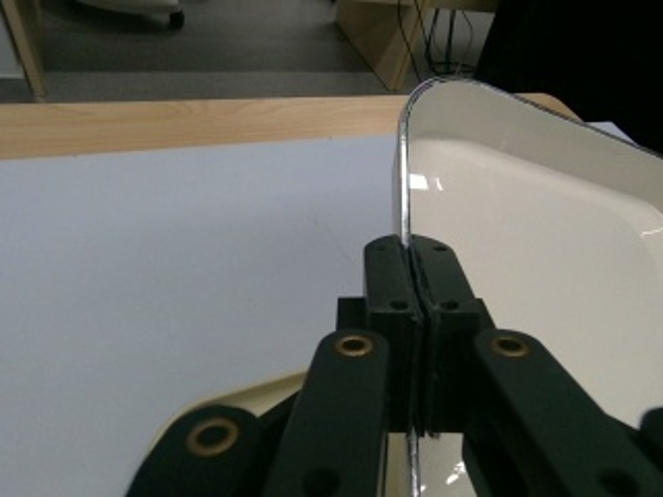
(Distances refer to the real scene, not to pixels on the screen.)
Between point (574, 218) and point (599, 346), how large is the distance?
0.05 m

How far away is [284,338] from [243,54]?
63.65 inches

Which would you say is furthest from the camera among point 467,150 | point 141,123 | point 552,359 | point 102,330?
point 141,123

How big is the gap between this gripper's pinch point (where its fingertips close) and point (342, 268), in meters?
0.20

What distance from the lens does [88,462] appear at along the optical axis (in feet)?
0.69

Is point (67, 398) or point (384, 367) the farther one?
point (67, 398)

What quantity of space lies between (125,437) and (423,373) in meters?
0.19

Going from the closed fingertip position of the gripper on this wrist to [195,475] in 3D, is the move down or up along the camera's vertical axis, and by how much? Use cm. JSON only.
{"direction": "down", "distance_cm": 1.8}

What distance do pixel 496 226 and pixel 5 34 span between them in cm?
137.5

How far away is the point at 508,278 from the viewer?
0.16 metres

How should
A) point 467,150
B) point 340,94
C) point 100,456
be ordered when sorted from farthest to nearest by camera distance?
point 340,94 → point 100,456 → point 467,150

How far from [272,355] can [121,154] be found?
0.20m

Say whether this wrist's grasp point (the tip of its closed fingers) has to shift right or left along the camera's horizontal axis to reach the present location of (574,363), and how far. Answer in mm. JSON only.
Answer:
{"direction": "right", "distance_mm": 72}

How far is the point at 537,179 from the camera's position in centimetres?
18.1

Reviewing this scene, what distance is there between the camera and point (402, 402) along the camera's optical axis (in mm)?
80

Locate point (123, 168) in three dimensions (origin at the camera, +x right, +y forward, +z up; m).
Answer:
(-0.150, 0.335, 0.058)

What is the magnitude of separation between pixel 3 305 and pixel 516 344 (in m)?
0.27

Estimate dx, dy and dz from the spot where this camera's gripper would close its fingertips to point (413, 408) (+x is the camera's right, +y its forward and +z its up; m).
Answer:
(-0.002, -0.032, -0.022)

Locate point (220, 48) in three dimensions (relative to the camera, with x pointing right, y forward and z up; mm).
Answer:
(-400, 1658, 728)

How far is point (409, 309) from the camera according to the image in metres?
0.08

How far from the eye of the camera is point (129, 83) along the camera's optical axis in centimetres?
141.5

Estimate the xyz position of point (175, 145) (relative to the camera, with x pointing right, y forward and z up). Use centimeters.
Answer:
(-13.1, 38.8, 8.7)

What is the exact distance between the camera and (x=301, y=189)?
1.168 ft

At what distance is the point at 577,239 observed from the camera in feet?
0.58

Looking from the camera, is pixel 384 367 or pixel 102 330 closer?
pixel 384 367

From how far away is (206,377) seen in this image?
0.24m
